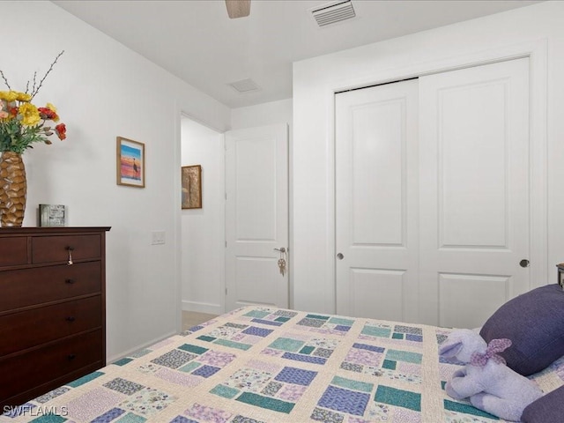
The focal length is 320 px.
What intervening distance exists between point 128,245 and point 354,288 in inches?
78.6

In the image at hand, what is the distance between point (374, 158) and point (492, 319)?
1.77 metres

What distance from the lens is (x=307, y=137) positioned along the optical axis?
9.85 feet

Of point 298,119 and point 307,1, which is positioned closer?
point 307,1

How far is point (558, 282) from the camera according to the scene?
191 cm

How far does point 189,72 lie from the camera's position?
3266 mm

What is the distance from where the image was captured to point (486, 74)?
2400 mm

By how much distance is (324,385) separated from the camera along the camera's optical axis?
1081 mm

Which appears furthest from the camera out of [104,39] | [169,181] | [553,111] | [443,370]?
[169,181]

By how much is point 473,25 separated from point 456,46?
17cm

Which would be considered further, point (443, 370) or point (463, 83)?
point (463, 83)

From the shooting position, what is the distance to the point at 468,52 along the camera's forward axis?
7.97 ft

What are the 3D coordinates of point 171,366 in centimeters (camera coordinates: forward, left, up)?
(122, 42, -58)

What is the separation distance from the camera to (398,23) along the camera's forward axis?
8.07ft

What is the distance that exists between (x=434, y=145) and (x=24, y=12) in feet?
9.79

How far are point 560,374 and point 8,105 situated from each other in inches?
105

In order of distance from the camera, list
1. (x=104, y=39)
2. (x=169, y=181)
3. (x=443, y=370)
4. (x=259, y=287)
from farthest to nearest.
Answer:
(x=259, y=287)
(x=169, y=181)
(x=104, y=39)
(x=443, y=370)

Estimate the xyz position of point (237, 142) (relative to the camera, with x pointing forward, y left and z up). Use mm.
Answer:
(4070, 560, 870)

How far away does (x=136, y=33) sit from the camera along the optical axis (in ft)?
8.45

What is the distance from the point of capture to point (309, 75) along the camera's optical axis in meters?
3.01

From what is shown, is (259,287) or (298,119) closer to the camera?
(298,119)

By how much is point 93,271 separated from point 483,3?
10.3 ft

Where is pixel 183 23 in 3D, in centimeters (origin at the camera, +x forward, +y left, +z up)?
(243, 74, 142)
